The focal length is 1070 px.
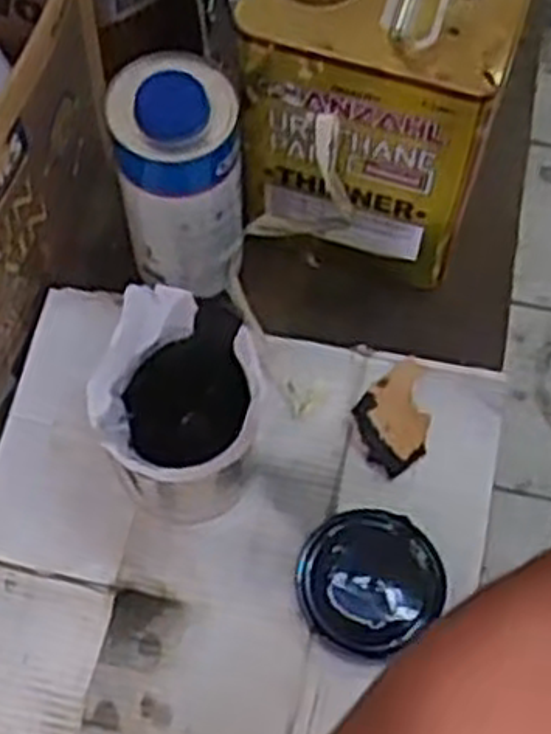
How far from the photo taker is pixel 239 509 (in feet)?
2.493

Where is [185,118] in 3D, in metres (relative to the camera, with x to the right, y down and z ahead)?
(-0.057, -0.156, 0.683)

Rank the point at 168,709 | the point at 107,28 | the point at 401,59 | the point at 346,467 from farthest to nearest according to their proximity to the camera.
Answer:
the point at 107,28, the point at 346,467, the point at 168,709, the point at 401,59

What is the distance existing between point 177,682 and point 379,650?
13.6cm

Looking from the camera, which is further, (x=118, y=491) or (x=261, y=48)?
(x=118, y=491)

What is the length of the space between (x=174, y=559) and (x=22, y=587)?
10.4cm

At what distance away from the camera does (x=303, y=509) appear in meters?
0.760

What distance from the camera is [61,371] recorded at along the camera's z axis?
80.4 cm

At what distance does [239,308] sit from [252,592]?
0.214 meters

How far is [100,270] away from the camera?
858 millimetres

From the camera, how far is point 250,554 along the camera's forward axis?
0.745 m

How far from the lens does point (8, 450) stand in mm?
768

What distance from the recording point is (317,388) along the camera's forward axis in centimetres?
79.6

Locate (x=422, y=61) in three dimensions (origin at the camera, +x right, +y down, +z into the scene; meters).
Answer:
(0.087, -0.180, 0.638)

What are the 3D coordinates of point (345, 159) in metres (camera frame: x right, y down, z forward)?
(0.047, -0.140, 0.727)

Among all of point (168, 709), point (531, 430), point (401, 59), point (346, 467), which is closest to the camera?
point (401, 59)

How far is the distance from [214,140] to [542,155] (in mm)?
1211

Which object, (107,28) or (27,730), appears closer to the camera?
(27,730)

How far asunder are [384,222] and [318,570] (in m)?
0.253

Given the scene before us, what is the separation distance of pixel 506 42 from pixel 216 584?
0.397 meters

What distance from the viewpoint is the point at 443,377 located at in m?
0.797

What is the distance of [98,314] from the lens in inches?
32.73

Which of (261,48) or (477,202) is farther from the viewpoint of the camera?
(477,202)
